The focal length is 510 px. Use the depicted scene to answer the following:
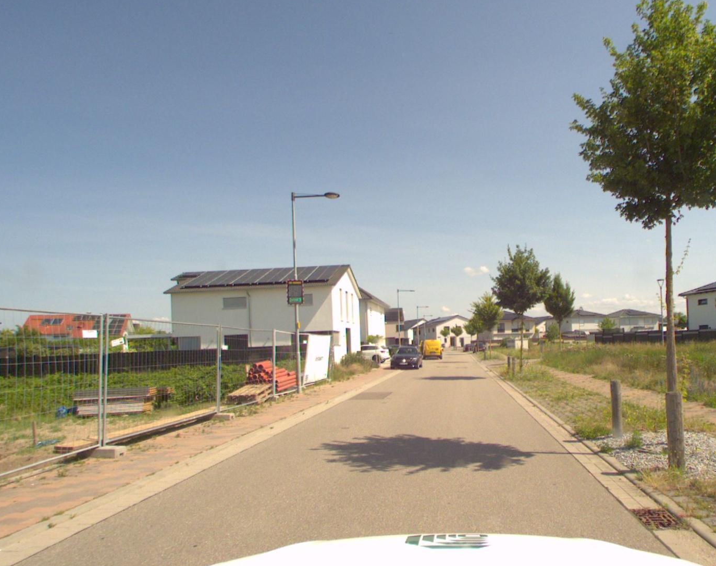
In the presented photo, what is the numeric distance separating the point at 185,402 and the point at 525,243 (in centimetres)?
1886

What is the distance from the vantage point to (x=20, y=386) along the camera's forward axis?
31.1m

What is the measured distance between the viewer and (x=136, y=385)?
2910cm

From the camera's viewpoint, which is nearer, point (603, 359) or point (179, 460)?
point (179, 460)

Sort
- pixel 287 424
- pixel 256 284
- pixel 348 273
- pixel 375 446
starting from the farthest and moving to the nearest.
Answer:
pixel 348 273 > pixel 256 284 > pixel 287 424 > pixel 375 446

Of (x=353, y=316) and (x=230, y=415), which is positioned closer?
(x=230, y=415)

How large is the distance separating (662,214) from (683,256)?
1.99 ft

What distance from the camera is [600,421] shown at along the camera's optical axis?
7.82 m

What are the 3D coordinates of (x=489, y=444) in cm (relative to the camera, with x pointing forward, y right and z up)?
(713, 197, -237)

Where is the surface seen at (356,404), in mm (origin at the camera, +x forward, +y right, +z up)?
(13191, 2, -3149)

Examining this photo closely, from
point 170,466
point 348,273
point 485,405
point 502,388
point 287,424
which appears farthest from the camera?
point 348,273

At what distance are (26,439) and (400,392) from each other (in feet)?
45.9

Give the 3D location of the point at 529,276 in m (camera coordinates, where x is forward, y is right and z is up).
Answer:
(20.73, 7.31, 0.30)

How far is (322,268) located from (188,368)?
446 inches

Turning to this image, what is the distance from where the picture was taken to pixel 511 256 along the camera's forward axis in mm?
22457

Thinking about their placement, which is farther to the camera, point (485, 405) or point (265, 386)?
point (265, 386)

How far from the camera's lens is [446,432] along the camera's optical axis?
8.32 m

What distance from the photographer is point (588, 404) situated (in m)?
10.6

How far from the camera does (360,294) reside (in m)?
42.8

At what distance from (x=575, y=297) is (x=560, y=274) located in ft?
6.24

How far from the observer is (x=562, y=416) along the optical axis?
30.6 feet

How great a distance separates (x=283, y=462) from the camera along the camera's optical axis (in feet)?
22.2

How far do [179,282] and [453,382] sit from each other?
2672 centimetres
